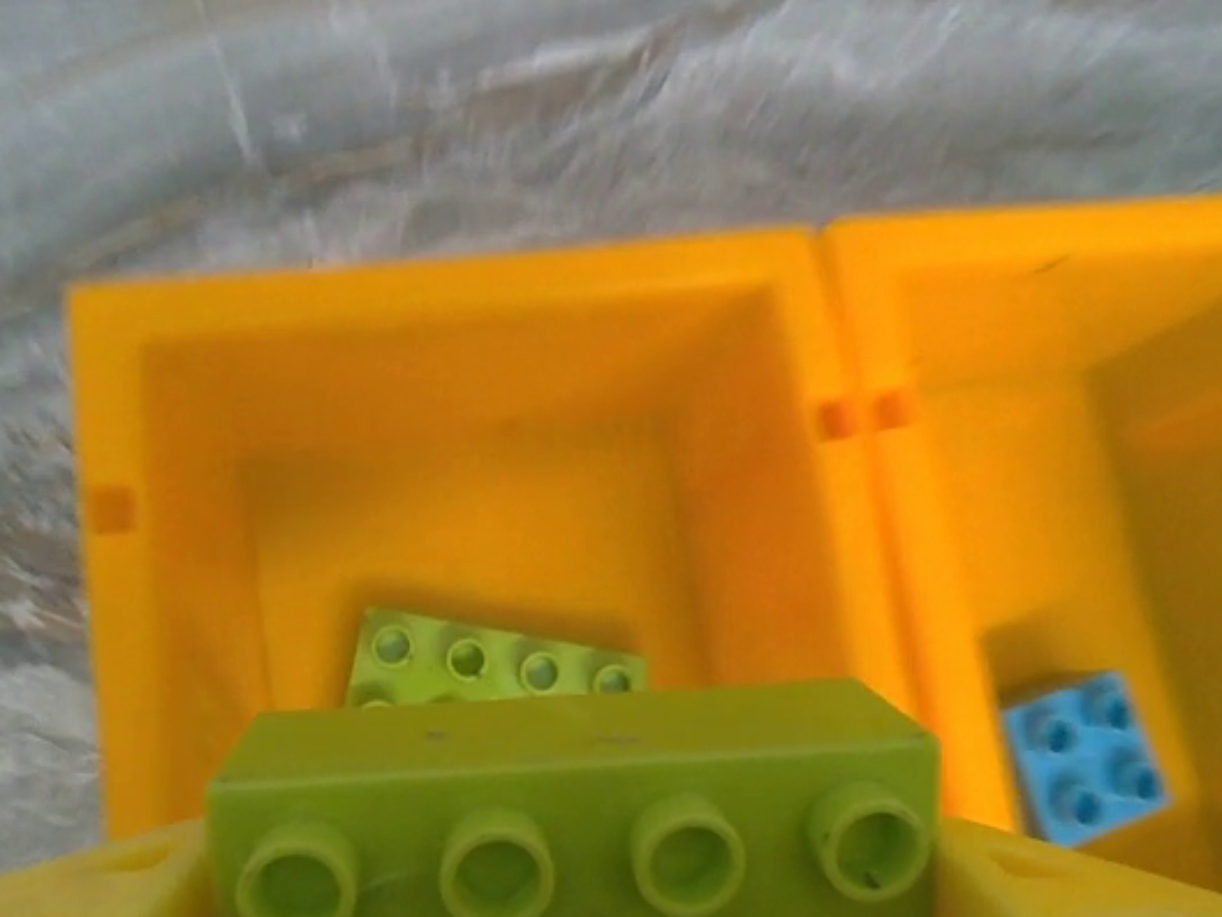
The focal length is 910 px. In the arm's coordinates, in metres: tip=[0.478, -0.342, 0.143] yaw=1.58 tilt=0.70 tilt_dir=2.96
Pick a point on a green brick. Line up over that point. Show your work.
Green brick: pixel (637, 885)
Going straight down, the gripper lands at: (577, 871)
Offset right in the image ≈ 0.002 m
Offset up in the image ≈ 0.001 m
Image right, in the arm's axes = (cos(yaw), sin(yaw)) = (cos(1.58), sin(1.58)) = (-0.009, 1.000)
Image up, in the arm's axes = (-sin(yaw), cos(yaw)) = (-1.000, -0.009)
Move = offset right * image right + offset up * image up = 0.002 * (-0.009, 1.000) + 0.001 * (-1.000, -0.009) = (-0.001, 0.002) m
Goal = tip + move = (0.478, -0.342) + (-0.001, 0.002) = (0.477, -0.340) m
Distance to move = sqrt((-0.001)^2 + 0.002^2) = 0.002 m
Lined up before the move (within 0.02 m)? 0.002 < 0.02, so yes
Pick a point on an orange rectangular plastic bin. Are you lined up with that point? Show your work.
Orange rectangular plastic bin: pixel (570, 445)
Going straight down, the gripper lands at: (577, 871)
Offset right in the image ≈ 0.015 m
Offset up in the image ≈ 0.081 m
Image right, in the arm's axes = (cos(yaw), sin(yaw)) = (cos(1.58), sin(1.58)) = (-0.009, 1.000)
Image up, in the arm's axes = (-sin(yaw), cos(yaw)) = (-1.000, -0.009)
Move = offset right * image right + offset up * image up = 0.015 * (-0.009, 1.000) + 0.081 * (-1.000, -0.009) = (-0.081, 0.014) m
Goal = tip + move = (0.478, -0.342) + (-0.081, 0.014) = (0.397, -0.328) m
Distance to move = sqrt((-0.081)^2 + 0.014^2) = 0.082 m
Lined up (within 0.02 m)? 0.082 >= 0.02, so no
